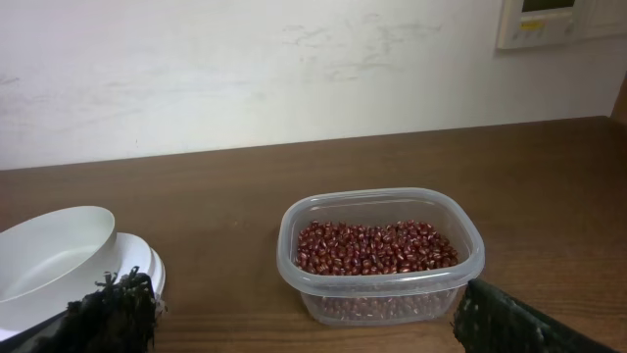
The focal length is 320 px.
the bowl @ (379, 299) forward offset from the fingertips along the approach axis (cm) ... 11
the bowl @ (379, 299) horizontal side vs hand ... right
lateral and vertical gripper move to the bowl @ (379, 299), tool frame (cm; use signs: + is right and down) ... (5, 11)
